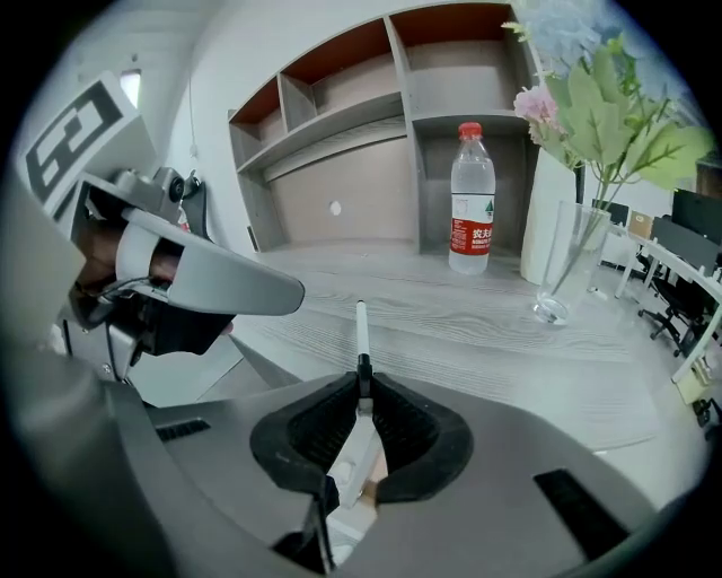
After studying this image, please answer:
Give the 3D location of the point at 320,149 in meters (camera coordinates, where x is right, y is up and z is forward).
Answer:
(-0.131, 0.433, 0.433)

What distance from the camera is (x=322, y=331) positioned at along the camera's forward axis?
190 mm

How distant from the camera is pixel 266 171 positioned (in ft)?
1.811

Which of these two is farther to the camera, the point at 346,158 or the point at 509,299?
the point at 346,158

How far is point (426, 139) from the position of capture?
12.55 inches

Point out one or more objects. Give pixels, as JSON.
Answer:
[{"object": "pen", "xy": [361, 325]}]

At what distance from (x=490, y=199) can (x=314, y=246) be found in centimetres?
50.6

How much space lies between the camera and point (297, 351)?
166 mm

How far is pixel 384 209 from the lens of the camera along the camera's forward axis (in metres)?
0.474

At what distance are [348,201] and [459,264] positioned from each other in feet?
1.343

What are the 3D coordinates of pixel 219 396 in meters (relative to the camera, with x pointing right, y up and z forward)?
(-0.689, -0.515, 0.589)

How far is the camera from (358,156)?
41.9 cm

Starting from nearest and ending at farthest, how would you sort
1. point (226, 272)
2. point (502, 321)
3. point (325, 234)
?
1. point (226, 272)
2. point (502, 321)
3. point (325, 234)

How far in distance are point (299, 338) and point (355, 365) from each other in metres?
0.078

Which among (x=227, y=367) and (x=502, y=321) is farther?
(x=227, y=367)

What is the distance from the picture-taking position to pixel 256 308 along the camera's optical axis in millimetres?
84

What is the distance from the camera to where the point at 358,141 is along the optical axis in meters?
0.382

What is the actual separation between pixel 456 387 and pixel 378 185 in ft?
1.643
